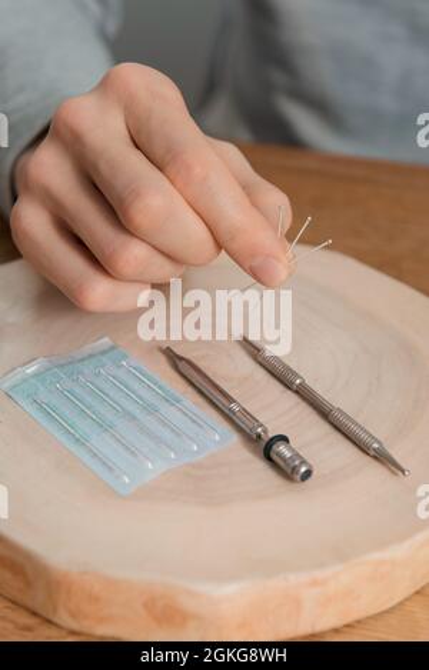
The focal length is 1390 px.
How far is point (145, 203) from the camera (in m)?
0.661
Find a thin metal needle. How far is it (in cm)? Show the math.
Position in the image: (173, 403)
Edges: (122, 362), (219, 437)
Apparent span = sqrt((219 - 122)**2 + (437 - 362)**2) = 123 px
Physical span ~ 5.8 cm
Depth = focal length * physical span / apparent span = 1390 * 5.8 / 123 = 65.5 cm
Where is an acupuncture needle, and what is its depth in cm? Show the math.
Position in the image: (150, 407)
Edges: (99, 367), (198, 447)
Apparent span = sqrt((198 - 99)**2 + (447 - 367)**2) = 127 px
Physical span ~ 6.0 cm
Depth = focal length * physical span / apparent span = 1390 * 6.0 / 127 = 65.7 cm
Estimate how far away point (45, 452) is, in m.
0.631
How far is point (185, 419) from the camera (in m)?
0.659
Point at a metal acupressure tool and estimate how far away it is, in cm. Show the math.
Position in the image: (325, 407)
Edges: (243, 339), (406, 475)
Apparent span = sqrt((406 - 243)**2 + (475 - 339)**2) = 212 px
Physical span ~ 10.1 cm
Depth = focal length * physical span / apparent span = 1390 * 10.1 / 212 = 66.2 cm
